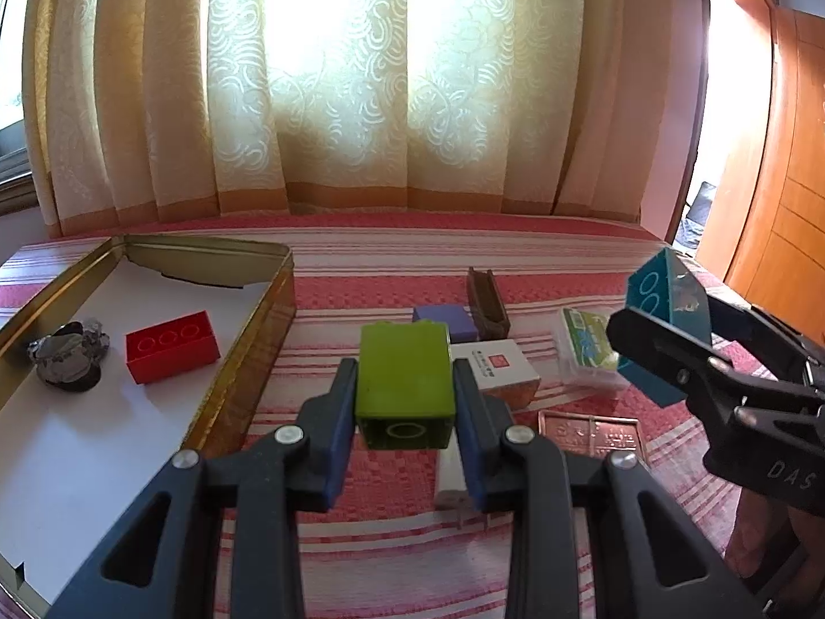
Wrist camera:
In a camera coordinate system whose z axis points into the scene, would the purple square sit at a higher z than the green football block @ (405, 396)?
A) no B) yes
B) yes
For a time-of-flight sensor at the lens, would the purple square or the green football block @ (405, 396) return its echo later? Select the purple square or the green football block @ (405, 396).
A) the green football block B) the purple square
B) the purple square
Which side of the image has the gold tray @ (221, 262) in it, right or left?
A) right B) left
B) left
